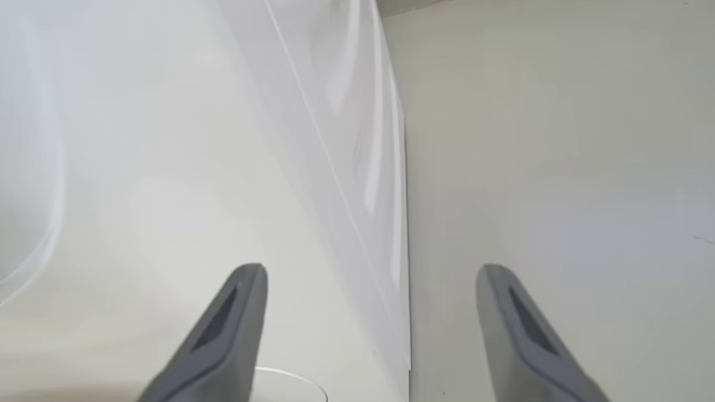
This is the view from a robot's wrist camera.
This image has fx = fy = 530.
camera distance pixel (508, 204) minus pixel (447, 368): 118 mm
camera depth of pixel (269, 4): 211 mm
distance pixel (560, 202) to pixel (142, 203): 440 mm
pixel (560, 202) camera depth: 553 mm
